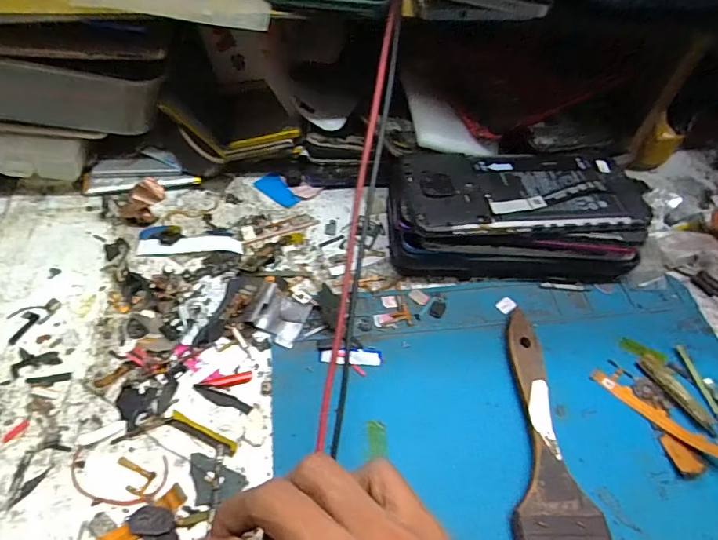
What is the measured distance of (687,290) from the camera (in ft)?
1.110

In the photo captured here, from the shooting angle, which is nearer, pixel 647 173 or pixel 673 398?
pixel 673 398

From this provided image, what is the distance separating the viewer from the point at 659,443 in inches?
10.49

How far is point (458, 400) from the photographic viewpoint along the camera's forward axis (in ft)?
0.902

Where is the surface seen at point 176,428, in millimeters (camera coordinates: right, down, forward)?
(-100, 87, 254)

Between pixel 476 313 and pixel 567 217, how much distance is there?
0.084m

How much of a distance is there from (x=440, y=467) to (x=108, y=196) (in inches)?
11.94

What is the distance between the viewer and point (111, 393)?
0.263m

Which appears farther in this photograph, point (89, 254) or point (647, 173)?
point (647, 173)

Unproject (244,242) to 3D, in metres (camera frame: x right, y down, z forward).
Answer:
(-0.083, -0.020, 0.334)

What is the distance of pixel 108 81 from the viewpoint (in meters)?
0.316

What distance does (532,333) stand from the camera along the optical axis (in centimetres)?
29.8

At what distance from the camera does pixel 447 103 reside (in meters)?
0.342

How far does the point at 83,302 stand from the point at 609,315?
0.351 m

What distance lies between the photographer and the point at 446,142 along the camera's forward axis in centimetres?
32.0

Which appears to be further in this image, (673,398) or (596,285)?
(596,285)

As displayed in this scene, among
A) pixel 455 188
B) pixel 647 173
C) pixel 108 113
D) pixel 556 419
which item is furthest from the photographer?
pixel 647 173

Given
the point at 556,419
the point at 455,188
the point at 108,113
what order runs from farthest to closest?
1. the point at 108,113
2. the point at 455,188
3. the point at 556,419

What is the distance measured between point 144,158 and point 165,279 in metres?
0.113

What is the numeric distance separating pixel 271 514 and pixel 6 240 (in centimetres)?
28.7

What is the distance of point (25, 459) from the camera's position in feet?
0.784

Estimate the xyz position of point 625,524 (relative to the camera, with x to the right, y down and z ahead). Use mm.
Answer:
(137, 131, 238)

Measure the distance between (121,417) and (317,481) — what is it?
13.9cm
